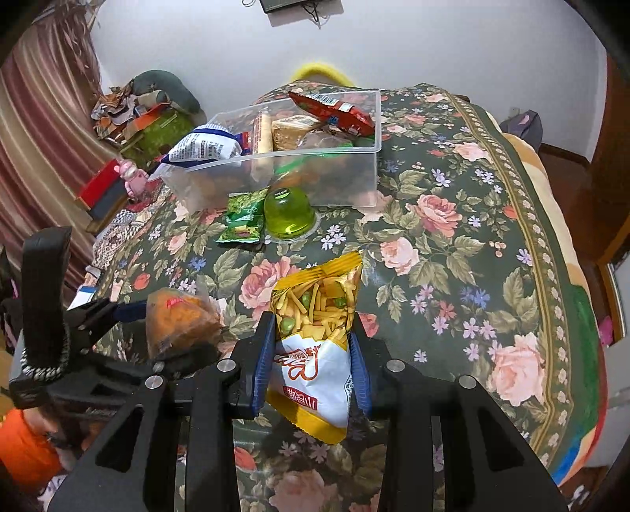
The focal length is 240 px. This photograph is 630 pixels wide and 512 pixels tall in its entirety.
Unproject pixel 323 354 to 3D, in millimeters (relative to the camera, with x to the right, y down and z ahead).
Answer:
(6, 36, 89)

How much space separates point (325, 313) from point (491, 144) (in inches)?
13.94

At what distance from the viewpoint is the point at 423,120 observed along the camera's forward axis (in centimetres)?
34.6

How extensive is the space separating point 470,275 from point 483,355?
66 millimetres

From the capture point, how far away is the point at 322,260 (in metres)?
0.204

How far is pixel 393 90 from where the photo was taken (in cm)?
47.1

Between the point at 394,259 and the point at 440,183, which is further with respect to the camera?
the point at 440,183

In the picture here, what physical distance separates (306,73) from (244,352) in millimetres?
1522

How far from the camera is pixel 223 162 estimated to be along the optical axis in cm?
22.0

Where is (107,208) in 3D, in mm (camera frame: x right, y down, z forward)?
(-953, -252, 847)

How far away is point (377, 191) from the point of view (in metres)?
0.244

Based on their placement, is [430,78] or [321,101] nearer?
[321,101]

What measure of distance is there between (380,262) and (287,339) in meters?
0.118

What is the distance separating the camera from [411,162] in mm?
256

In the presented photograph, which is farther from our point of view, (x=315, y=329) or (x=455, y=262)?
(x=455, y=262)

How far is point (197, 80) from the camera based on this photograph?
1.193 meters

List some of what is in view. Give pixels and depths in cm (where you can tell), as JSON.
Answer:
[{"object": "yellow-and-white snack bag", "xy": [315, 335], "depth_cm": 9.6}, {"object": "clear bin", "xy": [275, 173]}, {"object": "floral table", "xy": [453, 256], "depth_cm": 17.9}]

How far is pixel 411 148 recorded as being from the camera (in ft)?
0.901
